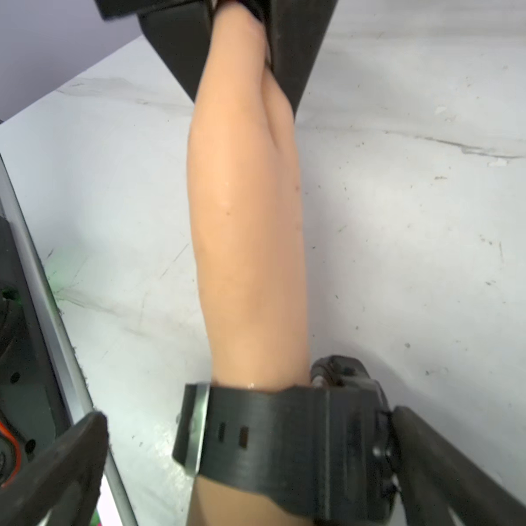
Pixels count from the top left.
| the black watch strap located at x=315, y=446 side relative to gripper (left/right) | right |
